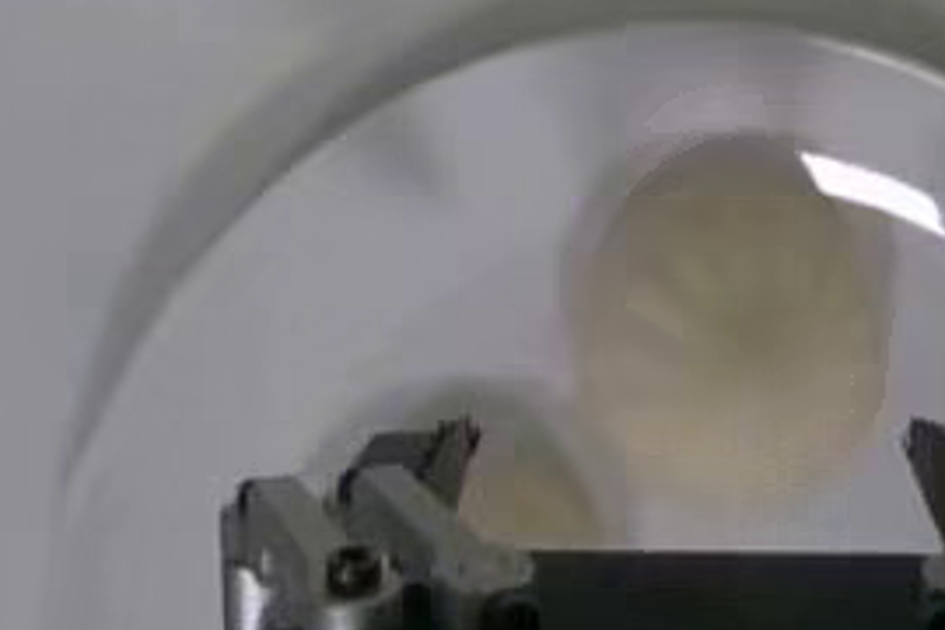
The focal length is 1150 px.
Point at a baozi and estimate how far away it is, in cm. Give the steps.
Pixel: (729, 316)
Edges: (731, 138), (731, 505)
Size in pixels = 505 - 138 = 367 px
Physical size ≈ 9.7 cm
Distance = focal length × physical size / size in pixels = 1150 × 9.7 / 367 = 30.4 cm
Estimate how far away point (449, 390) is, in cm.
29.0
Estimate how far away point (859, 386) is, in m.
0.303
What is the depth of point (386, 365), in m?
0.286
